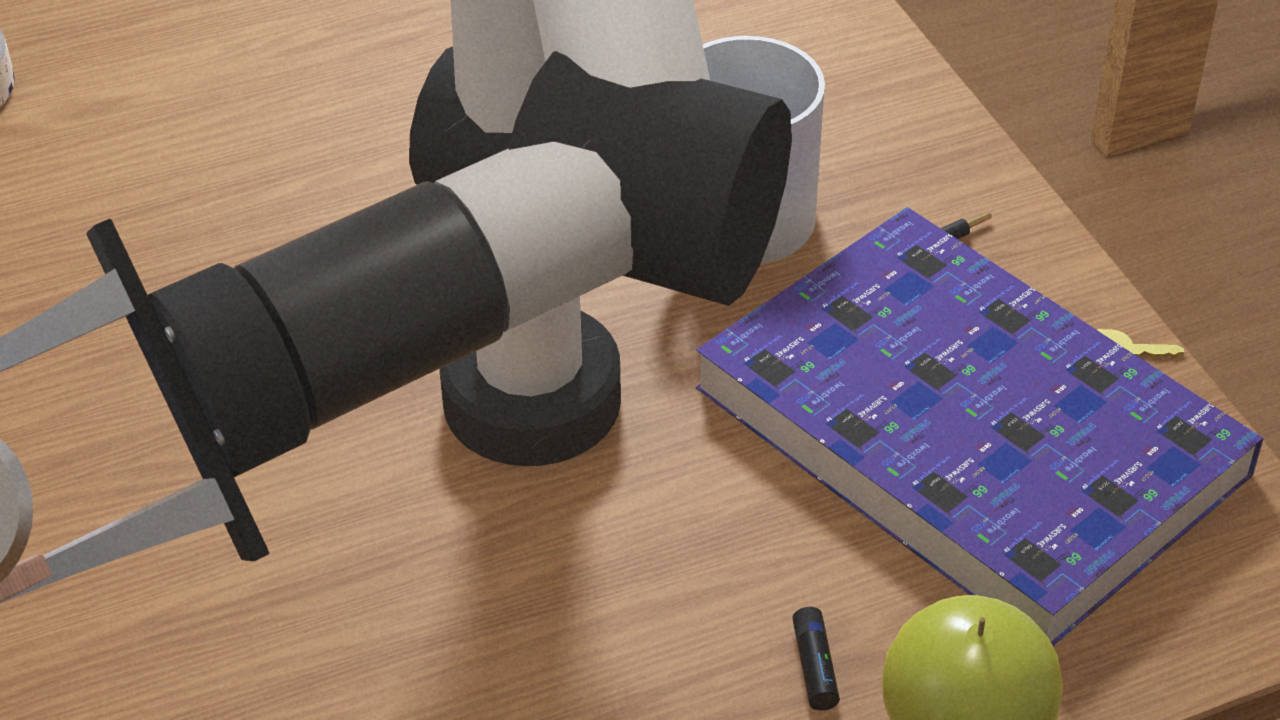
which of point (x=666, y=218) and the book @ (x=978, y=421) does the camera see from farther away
the book @ (x=978, y=421)

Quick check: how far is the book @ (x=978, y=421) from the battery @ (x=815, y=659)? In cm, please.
16.2 centimeters

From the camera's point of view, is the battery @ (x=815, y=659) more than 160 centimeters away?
no

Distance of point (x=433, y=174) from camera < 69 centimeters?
no

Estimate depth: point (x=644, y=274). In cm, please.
73.7 centimeters

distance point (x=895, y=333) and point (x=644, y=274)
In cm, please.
44.2 centimeters

